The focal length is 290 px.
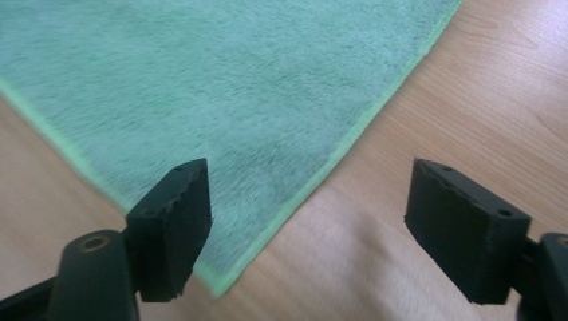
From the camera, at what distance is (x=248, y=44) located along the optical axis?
6.78 inches

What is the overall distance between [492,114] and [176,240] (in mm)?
164

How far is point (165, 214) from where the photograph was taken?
66mm

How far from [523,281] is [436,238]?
2.1 cm

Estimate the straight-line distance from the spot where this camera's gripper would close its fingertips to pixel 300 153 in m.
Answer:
0.031

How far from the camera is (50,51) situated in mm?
170

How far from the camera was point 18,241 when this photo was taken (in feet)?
0.411

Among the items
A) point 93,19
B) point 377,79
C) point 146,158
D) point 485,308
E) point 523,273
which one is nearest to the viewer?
point 523,273

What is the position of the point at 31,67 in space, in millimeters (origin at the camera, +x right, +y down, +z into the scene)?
(-144, -53, 165)

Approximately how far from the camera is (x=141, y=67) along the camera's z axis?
16.5cm

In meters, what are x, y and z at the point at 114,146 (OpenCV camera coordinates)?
(-0.084, -0.007, 0.143)

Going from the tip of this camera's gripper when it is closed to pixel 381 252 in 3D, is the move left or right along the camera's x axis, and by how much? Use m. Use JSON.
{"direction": "right", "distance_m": 0.033}

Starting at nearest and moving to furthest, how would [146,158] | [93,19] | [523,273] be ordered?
[523,273] < [146,158] < [93,19]

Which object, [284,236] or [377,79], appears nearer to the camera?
[284,236]

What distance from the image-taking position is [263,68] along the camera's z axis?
164 mm

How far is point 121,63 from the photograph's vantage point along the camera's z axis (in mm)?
166

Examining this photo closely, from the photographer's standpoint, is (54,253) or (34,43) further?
(34,43)

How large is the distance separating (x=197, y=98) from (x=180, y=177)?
0.275 feet

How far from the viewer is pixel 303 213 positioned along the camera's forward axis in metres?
0.130

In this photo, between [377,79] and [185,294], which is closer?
[185,294]

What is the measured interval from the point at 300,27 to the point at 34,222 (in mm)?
171

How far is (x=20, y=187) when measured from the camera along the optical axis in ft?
0.443

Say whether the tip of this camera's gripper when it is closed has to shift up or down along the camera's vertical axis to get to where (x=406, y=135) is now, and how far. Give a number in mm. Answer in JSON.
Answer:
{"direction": "up", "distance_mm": 19}

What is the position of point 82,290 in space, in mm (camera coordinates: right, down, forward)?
(-35, 23, 50)

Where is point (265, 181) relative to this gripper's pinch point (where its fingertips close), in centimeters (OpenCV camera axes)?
(-1.7, 0.3, 2.4)

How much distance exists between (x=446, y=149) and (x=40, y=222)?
0.630 ft

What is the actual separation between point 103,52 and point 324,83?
130mm
